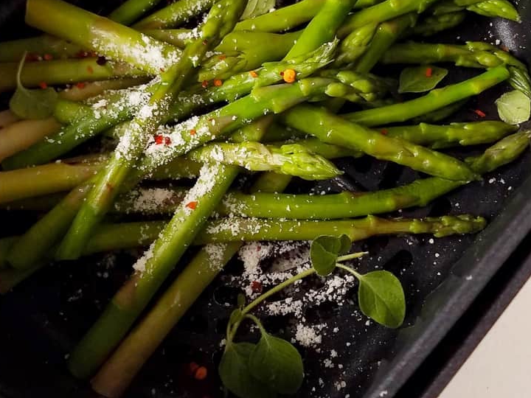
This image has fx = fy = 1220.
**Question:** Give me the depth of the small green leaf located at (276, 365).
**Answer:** Depth: 42.0 centimetres.

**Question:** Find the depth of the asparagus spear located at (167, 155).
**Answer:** Estimated at 43.5 centimetres.

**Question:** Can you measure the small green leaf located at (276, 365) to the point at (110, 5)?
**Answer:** That's roughly 15.8 centimetres.

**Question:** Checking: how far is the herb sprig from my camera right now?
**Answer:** Depth: 42.0 centimetres.

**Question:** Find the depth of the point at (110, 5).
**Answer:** Estimated at 48.6 centimetres.

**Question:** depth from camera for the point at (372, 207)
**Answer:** Depth: 43.9 centimetres.

